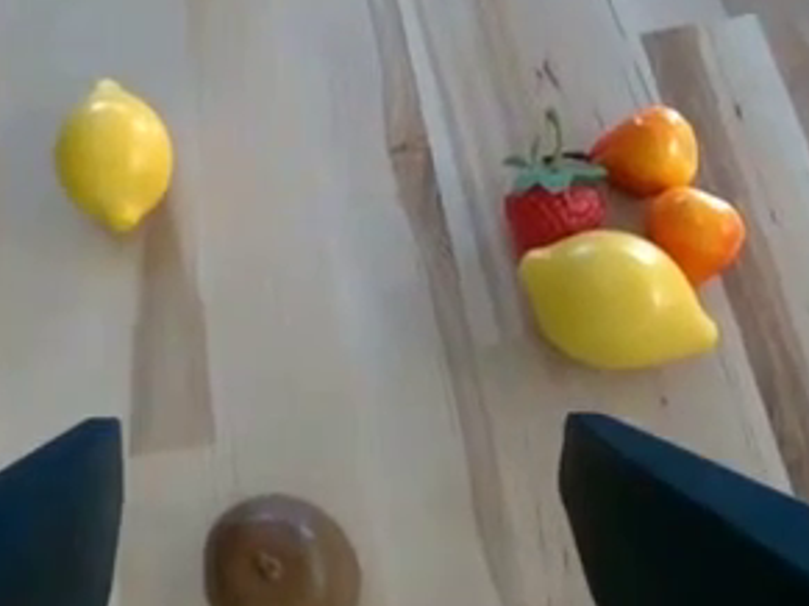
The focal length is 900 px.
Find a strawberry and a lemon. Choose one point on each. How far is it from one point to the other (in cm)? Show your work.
Strawberry: pixel (554, 209), depth ≈ 29.8 cm
Lemon: pixel (112, 154), depth ≈ 32.1 cm
Difference across the image ≈ 15.2 cm
Depth difference = 32.1 − 29.8 = 2.3 cm
Distance = √(difference across the image² + depth difference²) = √(15.2² + 2.3²) = 15.4 cm
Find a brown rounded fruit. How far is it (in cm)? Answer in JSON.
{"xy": [284, 571], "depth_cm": 26.4}
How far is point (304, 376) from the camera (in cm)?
31.7
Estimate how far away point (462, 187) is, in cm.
33.4
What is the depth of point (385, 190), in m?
0.338
